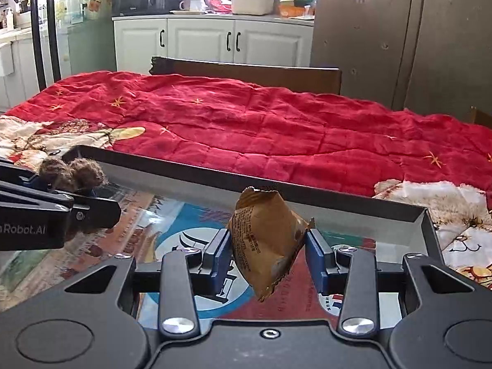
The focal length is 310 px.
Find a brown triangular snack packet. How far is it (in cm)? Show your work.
Position in the image: (268, 232)
Opposite edges: (228, 224), (294, 259)
Size in pixels = sqrt((294 - 228)**2 + (259 - 224)**2) = 75 px
True size ~ 3.2 cm
Distance = focal length * true size / size in pixels = 310 * 3.2 / 75 = 13.2 cm
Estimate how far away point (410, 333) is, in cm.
5.0
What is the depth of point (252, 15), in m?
1.665
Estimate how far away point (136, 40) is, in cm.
180.2
